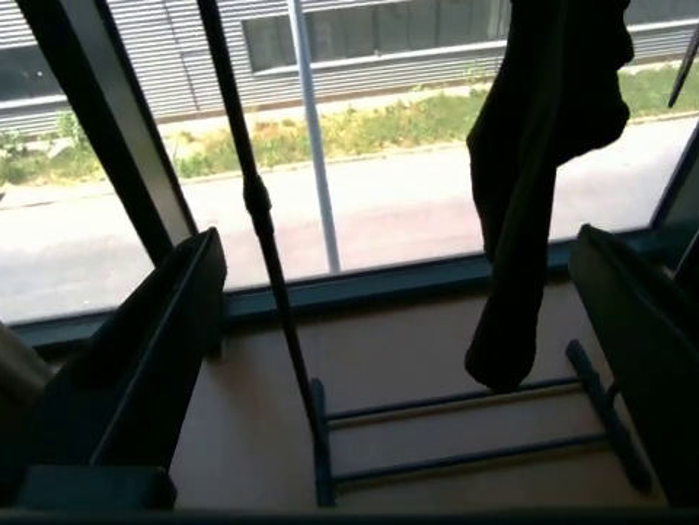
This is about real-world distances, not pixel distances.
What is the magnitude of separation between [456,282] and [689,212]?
71.5cm

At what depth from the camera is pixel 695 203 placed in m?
1.34

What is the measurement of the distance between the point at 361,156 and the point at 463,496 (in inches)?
36.09

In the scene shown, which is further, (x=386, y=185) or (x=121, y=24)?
(x=386, y=185)

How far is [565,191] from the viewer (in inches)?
58.24

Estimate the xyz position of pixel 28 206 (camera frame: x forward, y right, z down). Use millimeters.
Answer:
(1252, -833, -146)

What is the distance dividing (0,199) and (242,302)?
68.6cm

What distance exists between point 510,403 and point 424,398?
0.23 meters

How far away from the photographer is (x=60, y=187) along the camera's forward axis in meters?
1.23

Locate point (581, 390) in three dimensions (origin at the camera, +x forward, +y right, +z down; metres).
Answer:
(1.282, 0.642, 0.353)

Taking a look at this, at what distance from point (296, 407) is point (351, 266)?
20.38 inches

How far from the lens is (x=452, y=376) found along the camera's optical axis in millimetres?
1334

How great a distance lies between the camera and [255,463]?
3.970 feet

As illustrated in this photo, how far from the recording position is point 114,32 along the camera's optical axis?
38.86 inches

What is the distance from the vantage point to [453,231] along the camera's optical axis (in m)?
1.55

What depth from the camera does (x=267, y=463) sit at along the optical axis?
120.8 centimetres

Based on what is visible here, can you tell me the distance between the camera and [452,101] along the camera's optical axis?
4.095 feet

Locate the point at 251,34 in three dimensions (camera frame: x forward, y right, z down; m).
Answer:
(1.078, -0.221, -0.515)

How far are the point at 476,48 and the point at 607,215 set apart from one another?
79.3 cm
